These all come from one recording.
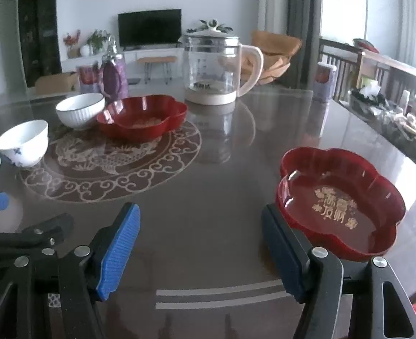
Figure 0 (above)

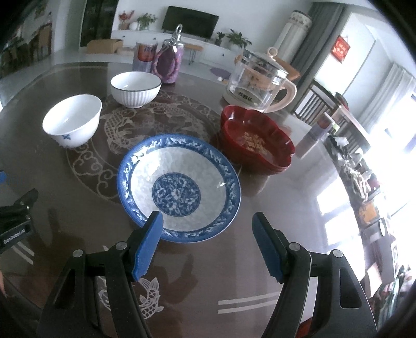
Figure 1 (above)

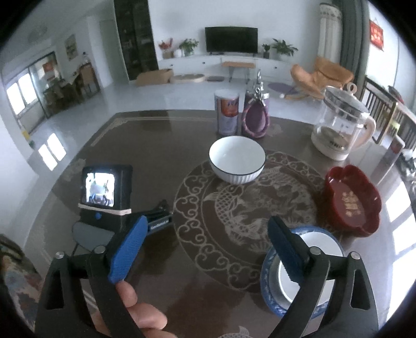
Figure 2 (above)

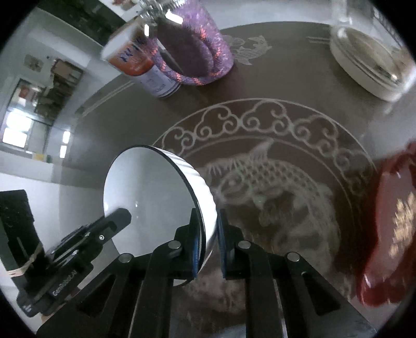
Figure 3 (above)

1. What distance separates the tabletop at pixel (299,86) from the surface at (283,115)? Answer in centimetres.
5.1 cm
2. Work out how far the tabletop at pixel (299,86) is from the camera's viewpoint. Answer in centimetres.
15.2 cm
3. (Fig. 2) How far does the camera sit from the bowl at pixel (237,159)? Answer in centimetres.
34.9 cm
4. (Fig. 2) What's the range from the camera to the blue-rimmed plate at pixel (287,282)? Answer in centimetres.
14.8 cm
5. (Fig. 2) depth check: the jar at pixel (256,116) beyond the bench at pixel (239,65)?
no
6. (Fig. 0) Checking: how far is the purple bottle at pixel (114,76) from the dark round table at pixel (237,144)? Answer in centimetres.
36.8 cm
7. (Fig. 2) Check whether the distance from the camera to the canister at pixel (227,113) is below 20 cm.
no
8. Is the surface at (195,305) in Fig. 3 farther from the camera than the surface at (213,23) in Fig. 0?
no
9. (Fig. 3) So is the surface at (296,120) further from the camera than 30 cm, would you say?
no
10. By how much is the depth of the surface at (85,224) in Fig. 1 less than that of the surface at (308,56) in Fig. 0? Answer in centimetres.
203.6 cm
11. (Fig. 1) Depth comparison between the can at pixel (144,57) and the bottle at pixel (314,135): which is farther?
the bottle
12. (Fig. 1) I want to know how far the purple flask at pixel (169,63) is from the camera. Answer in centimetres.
35.6 cm
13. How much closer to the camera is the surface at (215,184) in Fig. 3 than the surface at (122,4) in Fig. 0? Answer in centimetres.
207.5 cm
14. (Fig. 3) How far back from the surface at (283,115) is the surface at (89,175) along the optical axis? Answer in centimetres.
14.8 cm
